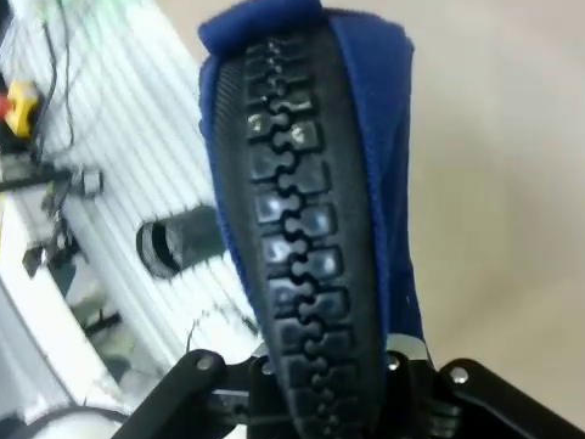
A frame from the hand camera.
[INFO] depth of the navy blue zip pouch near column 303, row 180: 2.8 inches
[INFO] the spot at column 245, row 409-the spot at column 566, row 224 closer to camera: the spot at column 245, row 409
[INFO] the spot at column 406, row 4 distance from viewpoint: 11.4 inches
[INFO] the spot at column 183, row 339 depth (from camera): 26.3 inches
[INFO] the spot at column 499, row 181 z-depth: 11.4 inches
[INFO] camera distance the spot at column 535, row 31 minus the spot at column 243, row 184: 6.9 inches
